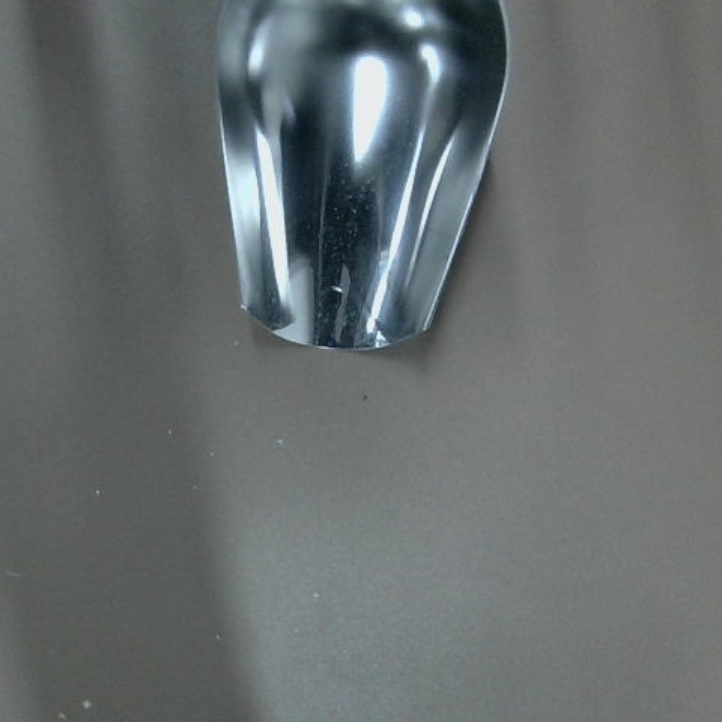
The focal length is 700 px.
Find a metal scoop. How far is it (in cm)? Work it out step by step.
Position in the image: (360, 104)
Opposite edges: (227, 174), (480, 174)
Span in pixels = 480 − 227 = 253 px
Real span ≈ 9.2 cm
Distance = focal length × real span ÷ span in pixels = 700 × 9.2 ÷ 253 = 25.5 cm
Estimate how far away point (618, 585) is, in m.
0.281
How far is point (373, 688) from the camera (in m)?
0.282
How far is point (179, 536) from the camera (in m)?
0.277
